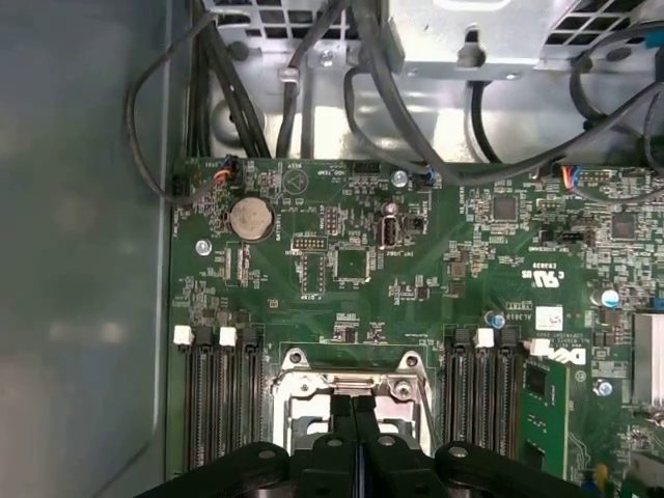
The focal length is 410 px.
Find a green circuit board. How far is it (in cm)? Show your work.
Position in the image: (363, 270)
Opposite edges: (169, 313), (631, 334)
Apparent span = sqrt((631 - 169)**2 + (334 - 313)**2) = 462 px
Actual span ~ 22.5 cm
Depth = focal length * actual span / apparent span = 410 * 22.5 / 462 = 20.0 cm
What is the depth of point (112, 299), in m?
0.155
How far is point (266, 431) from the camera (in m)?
0.197
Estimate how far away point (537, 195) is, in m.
0.200
